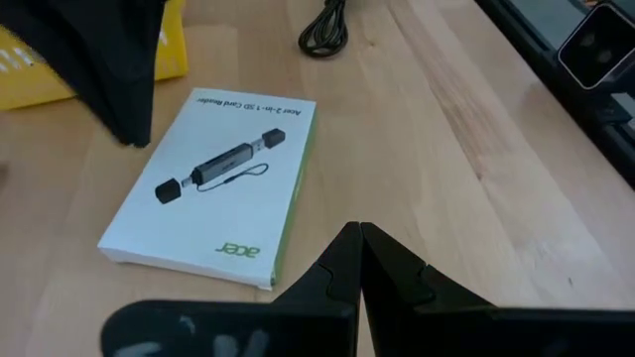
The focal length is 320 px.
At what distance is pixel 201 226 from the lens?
16.0 cm

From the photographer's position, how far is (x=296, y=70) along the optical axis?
0.814 feet

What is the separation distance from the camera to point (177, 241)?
155 mm

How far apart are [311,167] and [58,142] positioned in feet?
0.530

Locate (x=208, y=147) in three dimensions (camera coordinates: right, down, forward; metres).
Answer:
(-0.065, -0.021, 0.188)

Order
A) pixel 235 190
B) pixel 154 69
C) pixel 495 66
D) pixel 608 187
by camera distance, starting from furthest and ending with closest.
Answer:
pixel 495 66 > pixel 608 187 > pixel 235 190 > pixel 154 69

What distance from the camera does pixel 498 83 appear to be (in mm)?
249

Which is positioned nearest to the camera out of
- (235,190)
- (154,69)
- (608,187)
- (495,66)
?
(154,69)

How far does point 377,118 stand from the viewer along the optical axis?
22.2 cm

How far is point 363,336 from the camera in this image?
14.3 cm

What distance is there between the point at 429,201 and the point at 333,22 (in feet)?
0.591

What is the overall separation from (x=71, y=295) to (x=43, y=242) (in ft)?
0.121

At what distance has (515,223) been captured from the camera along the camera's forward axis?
0.179m

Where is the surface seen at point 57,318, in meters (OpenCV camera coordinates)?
(-0.118, 0.061, 0.143)

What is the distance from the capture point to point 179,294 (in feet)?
0.495

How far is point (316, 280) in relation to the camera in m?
0.066

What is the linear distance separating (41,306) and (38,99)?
146 mm

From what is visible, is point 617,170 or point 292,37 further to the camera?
point 292,37

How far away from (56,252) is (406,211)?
0.184 m

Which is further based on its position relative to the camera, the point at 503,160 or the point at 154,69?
the point at 503,160

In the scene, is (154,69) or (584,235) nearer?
(154,69)

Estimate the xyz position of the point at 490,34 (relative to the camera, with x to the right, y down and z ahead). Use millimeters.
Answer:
(155, -135, 289)

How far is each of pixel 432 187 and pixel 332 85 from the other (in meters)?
0.106
